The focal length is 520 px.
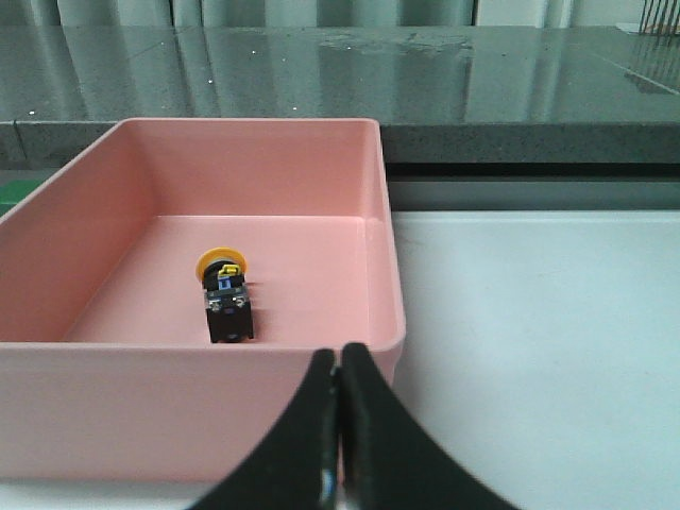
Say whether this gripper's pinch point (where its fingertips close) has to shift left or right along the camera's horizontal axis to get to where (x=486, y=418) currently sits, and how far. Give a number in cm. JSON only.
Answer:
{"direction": "right", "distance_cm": 8.1}

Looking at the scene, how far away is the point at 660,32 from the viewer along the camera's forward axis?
0.86 metres

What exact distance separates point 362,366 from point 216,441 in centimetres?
17.7

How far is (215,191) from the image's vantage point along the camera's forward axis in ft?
1.68

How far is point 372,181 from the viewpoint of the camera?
1.456 ft

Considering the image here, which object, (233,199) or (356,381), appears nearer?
(356,381)

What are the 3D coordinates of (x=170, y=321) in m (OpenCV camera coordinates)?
(-0.127, 0.056, 0.380)

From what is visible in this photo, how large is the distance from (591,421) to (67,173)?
0.38 metres

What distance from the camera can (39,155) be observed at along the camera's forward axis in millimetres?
518

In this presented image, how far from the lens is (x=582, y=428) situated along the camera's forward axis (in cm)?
29.1

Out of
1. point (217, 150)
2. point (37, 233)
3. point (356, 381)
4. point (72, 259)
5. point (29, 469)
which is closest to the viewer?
point (356, 381)

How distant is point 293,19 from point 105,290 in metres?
0.68

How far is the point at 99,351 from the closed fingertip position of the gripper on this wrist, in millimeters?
148

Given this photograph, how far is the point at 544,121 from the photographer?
1.585 feet

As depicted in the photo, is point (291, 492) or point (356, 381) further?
point (356, 381)

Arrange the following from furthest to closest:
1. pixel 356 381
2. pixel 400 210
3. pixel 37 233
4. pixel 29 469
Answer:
pixel 400 210, pixel 37 233, pixel 29 469, pixel 356 381

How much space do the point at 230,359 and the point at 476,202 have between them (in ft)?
1.22

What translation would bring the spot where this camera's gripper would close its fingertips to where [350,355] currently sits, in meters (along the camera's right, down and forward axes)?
(0.001, -0.009, -0.010)

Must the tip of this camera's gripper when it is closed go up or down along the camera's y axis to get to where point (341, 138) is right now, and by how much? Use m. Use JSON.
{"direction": "up", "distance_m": 0.130}

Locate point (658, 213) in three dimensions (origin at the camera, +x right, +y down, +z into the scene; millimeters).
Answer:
(309, -31, 517)

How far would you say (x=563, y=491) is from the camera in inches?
10.15

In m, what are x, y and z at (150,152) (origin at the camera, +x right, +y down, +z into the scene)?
(-0.183, -0.087, 0.494)

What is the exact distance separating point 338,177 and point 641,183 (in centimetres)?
29.4

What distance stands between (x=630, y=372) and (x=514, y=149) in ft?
0.76

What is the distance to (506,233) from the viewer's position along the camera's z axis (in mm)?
494

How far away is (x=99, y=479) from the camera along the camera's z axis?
10.52 inches

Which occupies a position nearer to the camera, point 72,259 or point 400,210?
point 72,259
